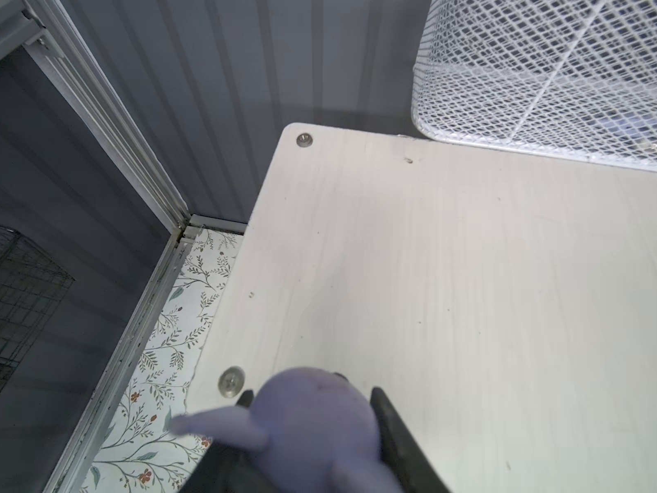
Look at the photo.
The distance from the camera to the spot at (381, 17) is 10.6 inches.
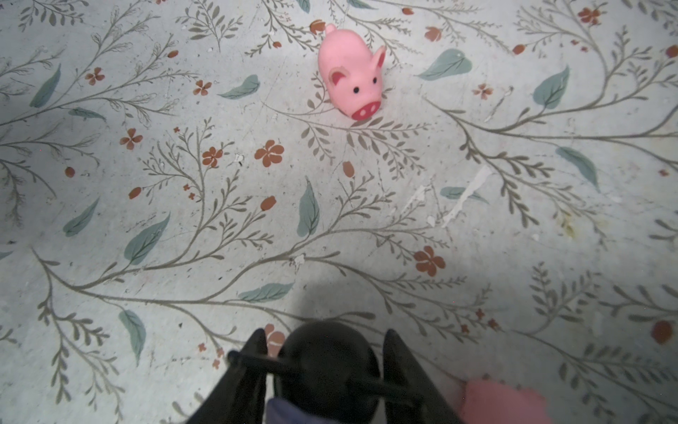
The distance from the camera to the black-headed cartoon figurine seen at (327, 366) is 3.0 inches.
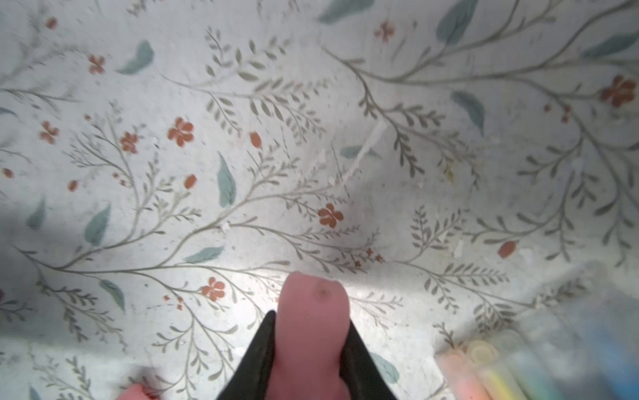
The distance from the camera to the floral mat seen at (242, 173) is 5.5 inches.
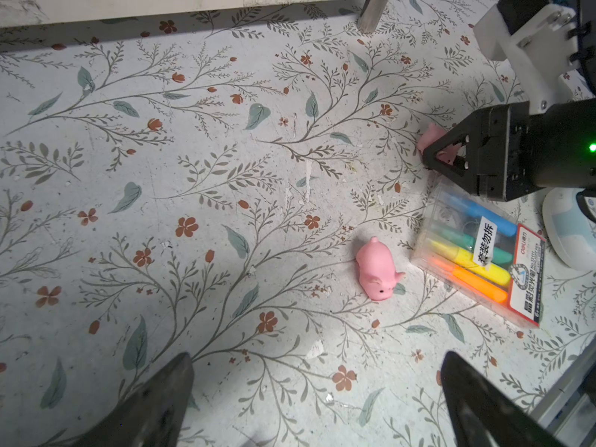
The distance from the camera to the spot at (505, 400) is 2.6 inches.
